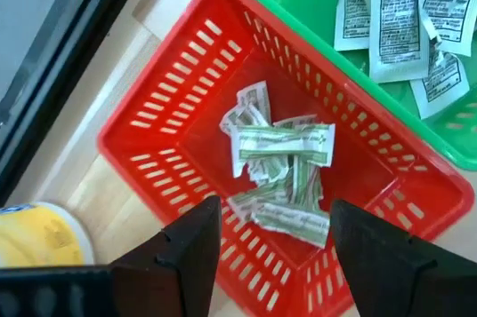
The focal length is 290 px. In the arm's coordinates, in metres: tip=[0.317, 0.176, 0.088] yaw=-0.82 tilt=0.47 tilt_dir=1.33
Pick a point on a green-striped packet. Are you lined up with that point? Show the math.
Green-striped packet: pixel (282, 218)
Going straight down, the gripper lands at: (298, 196)
Offset right in the image ≈ -0.010 m
Offset up in the image ≈ -0.014 m
Image right, in the arm's axes = (cos(yaw), sin(yaw)) = (cos(-0.82), sin(-0.82)) = (0.682, -0.731)
Image up, in the arm's axes = (-sin(yaw), cos(yaw)) = (0.731, 0.682)
Move = offset right × image right + offset up × image up = -0.010 × (0.682, -0.731) + (-0.014) × (0.731, 0.682) = (-0.017, -0.002) m
Target = tip + move = (0.317, 0.176) + (-0.017, -0.002) = (0.300, 0.174) m
Length of the move = √((-0.017)² + (-0.002)²) = 0.017 m
Lined up (within 0.02 m)? 0.017 < 0.02, so yes
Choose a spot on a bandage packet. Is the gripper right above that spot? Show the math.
Bandage packet: pixel (439, 90)
Going straight down, the gripper lands at: (298, 196)
Offset right in the image ≈ 0.074 m
Offset up in the image ≈ 0.057 m
Image right, in the arm's axes = (cos(yaw), sin(yaw)) = (cos(-0.82), sin(-0.82)) = (0.682, -0.731)
Image up, in the arm's axes = (-sin(yaw), cos(yaw)) = (0.731, 0.682)
Move = offset right × image right + offset up × image up = 0.074 × (0.682, -0.731) + 0.057 × (0.731, 0.682) = (0.092, -0.015) m
Target = tip + move = (0.317, 0.176) + (0.092, -0.015) = (0.409, 0.161) m
Length of the move = √(0.092² + (-0.015)²) = 0.093 m
Lined up (within 0.02 m)? 0.093 ≥ 0.02, so no
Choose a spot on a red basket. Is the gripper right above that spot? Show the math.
Red basket: pixel (229, 49)
Going straight down, the gripper lands at: (298, 196)
Offset right in the image ≈ -0.041 m
Offset up in the image ≈ 0.090 m
Image right, in the arm's axes = (cos(yaw), sin(yaw)) = (cos(-0.82), sin(-0.82)) = (0.682, -0.731)
Image up, in the arm's axes = (-sin(yaw), cos(yaw)) = (0.731, 0.682)
Move = offset right × image right + offset up × image up = -0.041 × (0.682, -0.731) + 0.090 × (0.731, 0.682) = (0.038, 0.091) m
Target = tip + move = (0.317, 0.176) + (0.038, 0.091) = (0.355, 0.267) m
Length of the move = √(0.038² + 0.091²) = 0.099 m
Lined up (within 0.02 m)? 0.099 ≥ 0.02, so no
